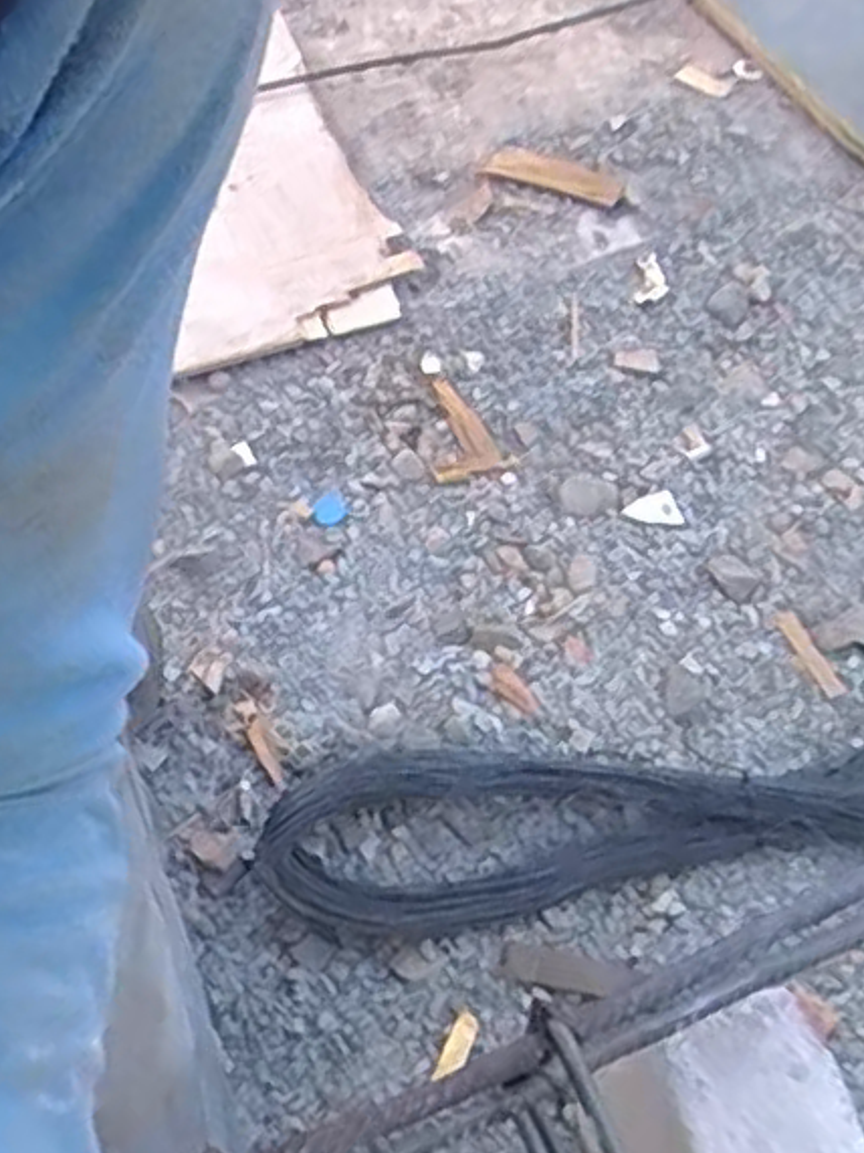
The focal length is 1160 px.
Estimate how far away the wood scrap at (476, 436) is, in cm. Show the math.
Edge pixels: (443, 376), (443, 485)
True size: about 8.5 cm
Size in pixels = 485 - 376 = 109 px
Distance from the camera = focal length * true size / size in pixels = 1160 * 8.5 / 109 = 90.5 cm
